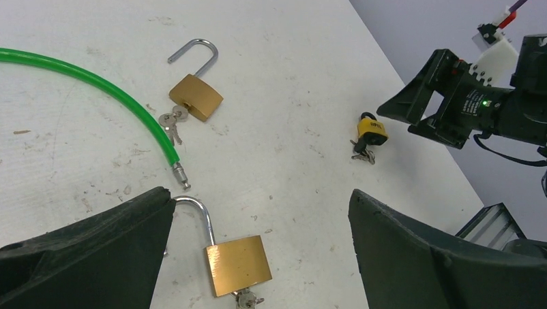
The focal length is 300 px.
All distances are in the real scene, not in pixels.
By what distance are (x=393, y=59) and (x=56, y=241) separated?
32.19 inches

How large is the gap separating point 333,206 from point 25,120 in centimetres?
37.6

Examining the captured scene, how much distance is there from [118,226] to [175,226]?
22.8 cm

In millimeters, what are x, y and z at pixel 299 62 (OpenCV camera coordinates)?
(48, -168, 540)

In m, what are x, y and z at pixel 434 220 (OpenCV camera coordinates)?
(0.285, 0.118, 0.523)

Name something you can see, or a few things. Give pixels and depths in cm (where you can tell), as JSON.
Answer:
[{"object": "brass padlock", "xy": [239, 263], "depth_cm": 30.7}, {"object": "green cable", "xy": [83, 75]}]

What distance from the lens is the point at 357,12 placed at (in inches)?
31.74

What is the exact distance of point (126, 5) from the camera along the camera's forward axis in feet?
1.343

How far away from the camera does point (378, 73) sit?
0.659m

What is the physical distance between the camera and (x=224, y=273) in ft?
0.974

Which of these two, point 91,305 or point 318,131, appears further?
point 318,131

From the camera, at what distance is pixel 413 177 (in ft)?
1.807

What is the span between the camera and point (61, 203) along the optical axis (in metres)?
0.269

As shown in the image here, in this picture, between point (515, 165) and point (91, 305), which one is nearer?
point (91, 305)

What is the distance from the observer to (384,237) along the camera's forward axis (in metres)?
0.102

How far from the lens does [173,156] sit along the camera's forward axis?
33.2 cm

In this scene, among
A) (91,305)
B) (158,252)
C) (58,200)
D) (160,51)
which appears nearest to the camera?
(91,305)

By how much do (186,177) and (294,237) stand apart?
6.08 inches
